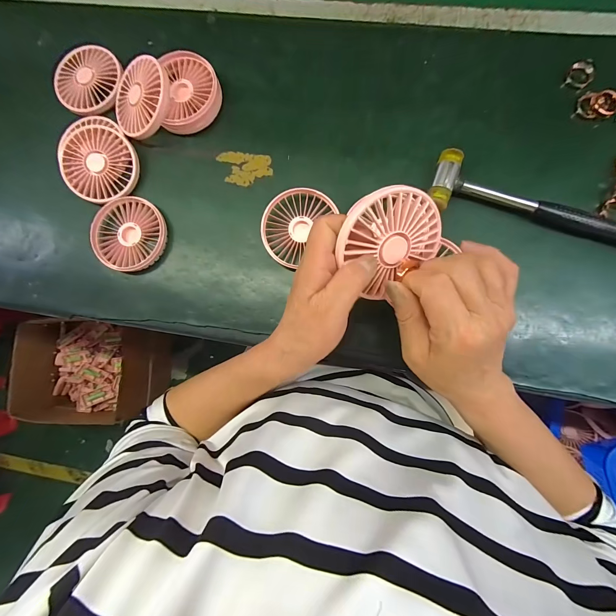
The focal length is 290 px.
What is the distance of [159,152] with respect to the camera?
36.7cm

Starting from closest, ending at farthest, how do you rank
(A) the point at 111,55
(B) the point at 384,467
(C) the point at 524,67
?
1. (B) the point at 384,467
2. (C) the point at 524,67
3. (A) the point at 111,55

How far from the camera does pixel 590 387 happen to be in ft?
0.970

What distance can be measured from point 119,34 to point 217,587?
576 millimetres

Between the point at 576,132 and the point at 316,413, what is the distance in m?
0.420

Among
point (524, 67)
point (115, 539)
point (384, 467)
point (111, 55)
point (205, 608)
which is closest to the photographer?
point (205, 608)

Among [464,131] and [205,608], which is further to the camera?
[464,131]

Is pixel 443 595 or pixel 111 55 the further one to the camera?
pixel 111 55

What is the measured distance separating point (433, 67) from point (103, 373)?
1.072 m

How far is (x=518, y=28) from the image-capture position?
337 mm

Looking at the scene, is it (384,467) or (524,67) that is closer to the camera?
(384,467)

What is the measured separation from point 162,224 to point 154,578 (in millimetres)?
323

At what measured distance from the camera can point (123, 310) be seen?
0.349 m

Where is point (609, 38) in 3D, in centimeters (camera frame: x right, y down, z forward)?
(34.3, -30.8, 33.3)

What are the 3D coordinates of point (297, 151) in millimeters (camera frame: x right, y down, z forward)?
(-12, -187, 349)

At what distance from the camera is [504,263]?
205mm

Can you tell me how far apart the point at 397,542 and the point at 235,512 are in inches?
3.59

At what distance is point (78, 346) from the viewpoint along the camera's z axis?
0.896 m

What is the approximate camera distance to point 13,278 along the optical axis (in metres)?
0.364

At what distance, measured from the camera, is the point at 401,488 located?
0.629 ft

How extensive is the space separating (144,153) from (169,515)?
39.1cm

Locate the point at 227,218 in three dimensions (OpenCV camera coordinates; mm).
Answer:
(-96, -107, 348)

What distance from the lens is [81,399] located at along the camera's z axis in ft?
2.845
